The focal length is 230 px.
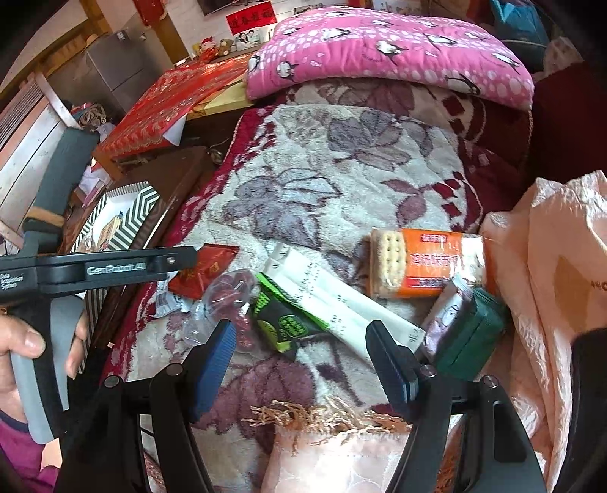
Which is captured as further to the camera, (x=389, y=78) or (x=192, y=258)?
(x=389, y=78)

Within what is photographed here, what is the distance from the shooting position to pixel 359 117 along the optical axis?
29.3cm

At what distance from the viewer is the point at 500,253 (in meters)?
0.149

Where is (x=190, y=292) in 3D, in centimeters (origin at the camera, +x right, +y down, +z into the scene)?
(-9.9, 2.8, 19.5)

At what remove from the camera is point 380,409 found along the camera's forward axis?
0.490 feet

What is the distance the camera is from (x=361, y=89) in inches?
11.66

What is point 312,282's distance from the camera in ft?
0.616

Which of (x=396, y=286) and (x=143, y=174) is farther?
(x=143, y=174)

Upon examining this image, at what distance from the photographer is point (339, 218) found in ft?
0.759

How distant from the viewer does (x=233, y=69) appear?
70.9cm

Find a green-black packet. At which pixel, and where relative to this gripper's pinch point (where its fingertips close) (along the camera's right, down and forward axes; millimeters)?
(283, 322), offset (-12, 5, 25)

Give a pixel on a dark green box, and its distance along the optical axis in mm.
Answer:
(470, 334), 131 mm

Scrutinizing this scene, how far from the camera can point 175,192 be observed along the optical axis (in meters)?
0.326

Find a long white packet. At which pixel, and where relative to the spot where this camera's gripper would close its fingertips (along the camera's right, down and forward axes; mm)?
[334, 303], offset (26, -4, 47)

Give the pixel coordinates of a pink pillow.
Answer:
[387,49]

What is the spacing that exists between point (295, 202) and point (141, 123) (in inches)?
38.68

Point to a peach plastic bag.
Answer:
[550,273]

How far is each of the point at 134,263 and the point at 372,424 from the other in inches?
7.85

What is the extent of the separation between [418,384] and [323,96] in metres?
0.428

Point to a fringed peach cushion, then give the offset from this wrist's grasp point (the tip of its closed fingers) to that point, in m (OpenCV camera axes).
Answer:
(323, 455), offset (0.016, 0.102, -0.006)

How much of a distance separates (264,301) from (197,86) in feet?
3.374

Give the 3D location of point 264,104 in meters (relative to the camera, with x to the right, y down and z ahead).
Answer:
(-0.079, -0.351, 0.431)

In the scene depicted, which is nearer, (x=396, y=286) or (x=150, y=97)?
(x=396, y=286)
